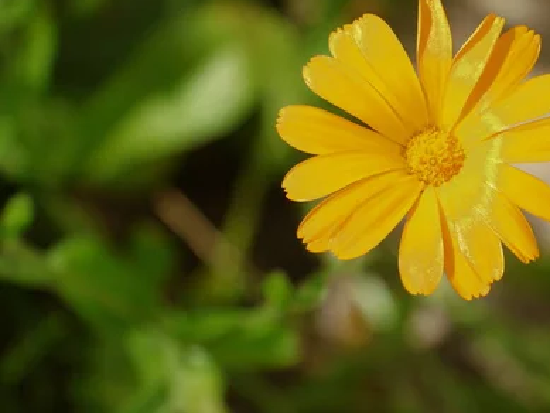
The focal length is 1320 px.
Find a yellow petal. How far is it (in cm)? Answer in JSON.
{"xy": [433, 51], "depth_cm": 21.2}
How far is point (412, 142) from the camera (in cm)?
22.0
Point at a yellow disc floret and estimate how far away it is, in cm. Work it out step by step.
Location: (434, 156)
Endpoints: (405, 149), (464, 161)
Apparent size = √((464 - 405)² + (161 - 149)²) = 60 px
Physical size ≈ 1.0 cm
Depth = focal length · physical size / apparent size = 1320 · 1.0 / 60 = 22.0 cm
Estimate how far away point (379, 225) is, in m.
0.21
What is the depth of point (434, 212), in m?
0.21
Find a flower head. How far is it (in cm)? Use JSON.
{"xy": [430, 147], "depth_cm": 22.0}
